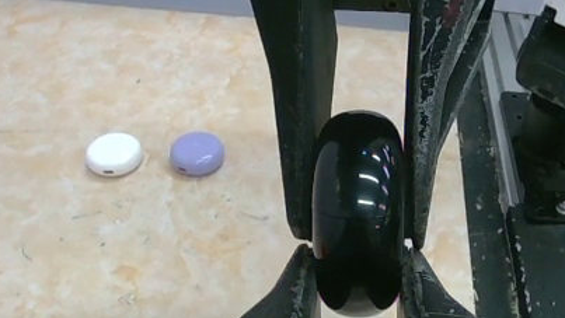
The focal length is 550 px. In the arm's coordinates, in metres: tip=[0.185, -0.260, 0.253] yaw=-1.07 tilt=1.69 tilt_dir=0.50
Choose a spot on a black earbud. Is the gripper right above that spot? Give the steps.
Black earbud: pixel (358, 180)
Where the gripper would land: (363, 261)
Offset right in the picture: about 0.000 m
Offset up in the picture: about -0.009 m (measured in the arm's xy plane; from this camera angle, the point appears above the landing spot)
Picture right, in the arm's axes = (cos(yaw), sin(yaw)) = (cos(-1.07), sin(-1.07)) = (0.480, -0.877)
Picture up, in the arm's axes = (-sin(yaw), cos(yaw)) = (0.877, 0.480)
Move = offset right * picture right + offset up * picture up = 0.000 * (0.480, -0.877) + (-0.009) * (0.877, 0.480) = (-0.008, -0.004) m
Target = tip + move = (0.185, -0.260) + (-0.008, -0.004) = (0.177, -0.264) m
Length of the move = sqrt((-0.008)^2 + (-0.004)^2) = 0.009 m
Lined up (within 0.02 m)? 0.009 < 0.02, so yes
